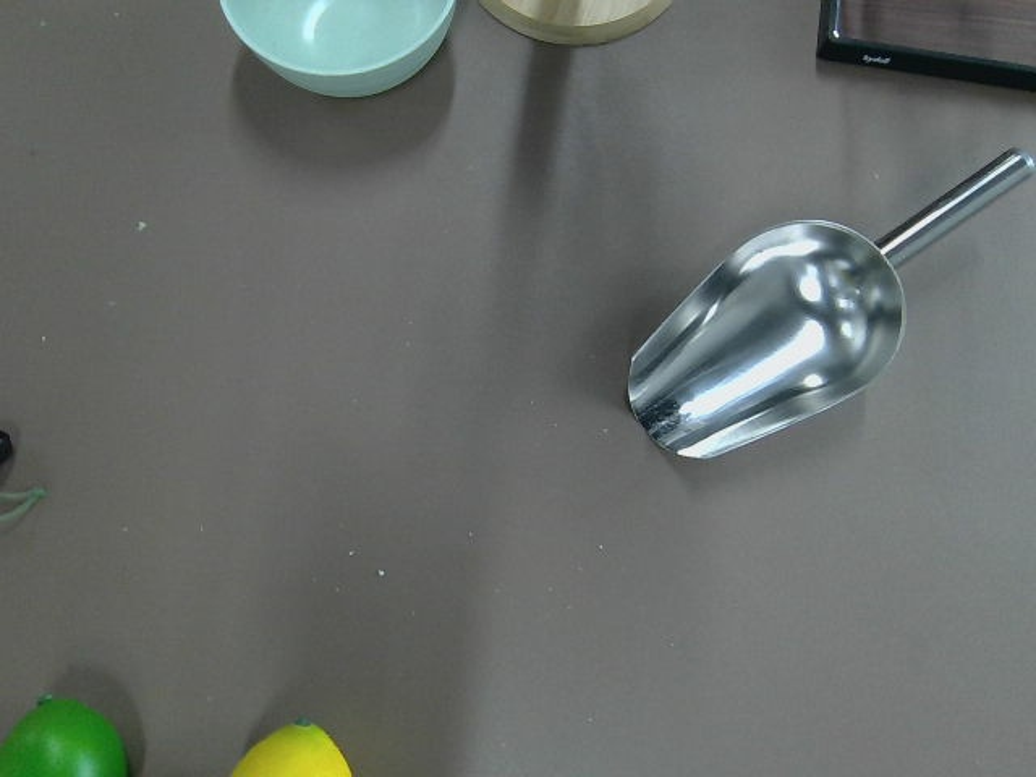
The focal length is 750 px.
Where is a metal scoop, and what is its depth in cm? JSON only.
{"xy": [793, 324], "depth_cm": 40.1}
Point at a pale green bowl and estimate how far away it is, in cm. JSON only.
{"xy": [332, 47], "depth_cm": 46.0}
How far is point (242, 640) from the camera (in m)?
0.393
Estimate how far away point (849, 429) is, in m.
0.414
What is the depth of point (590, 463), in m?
0.411
